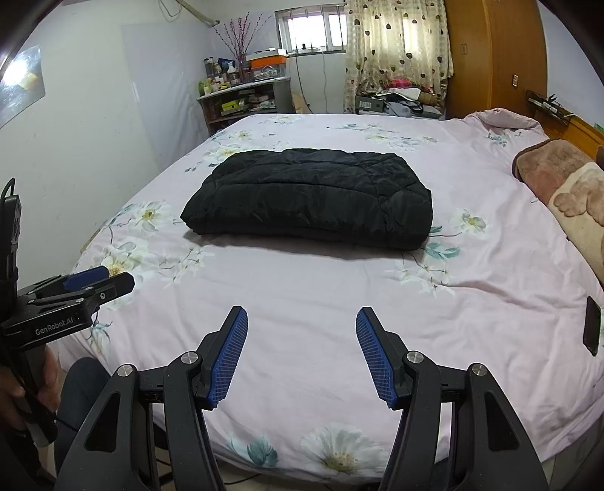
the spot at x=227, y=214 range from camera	40 cm
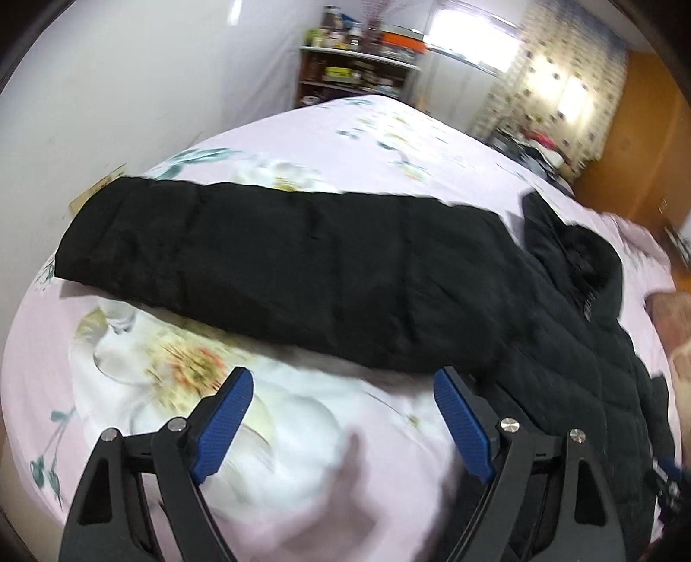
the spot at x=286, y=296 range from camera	15 cm
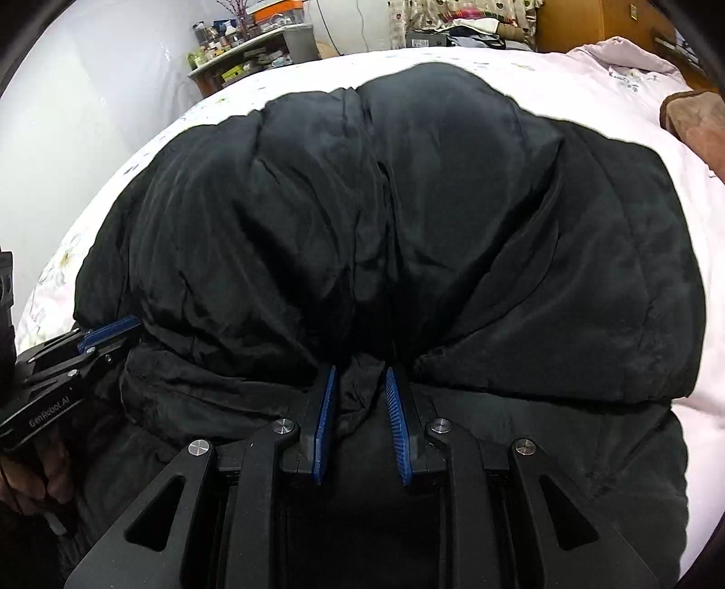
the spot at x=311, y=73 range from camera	54 cm
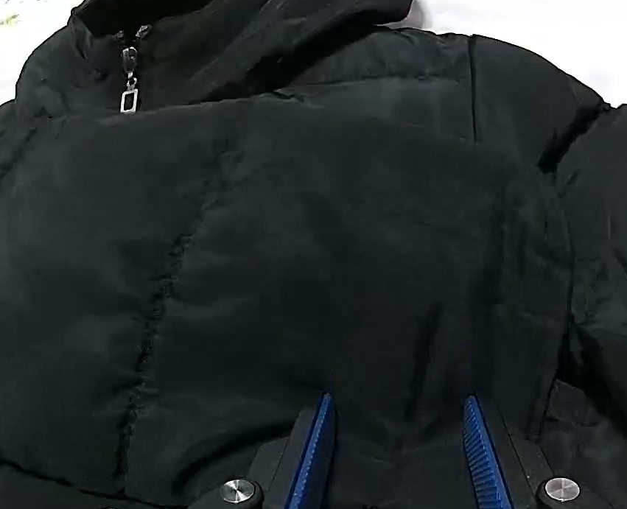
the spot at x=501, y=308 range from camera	10 cm
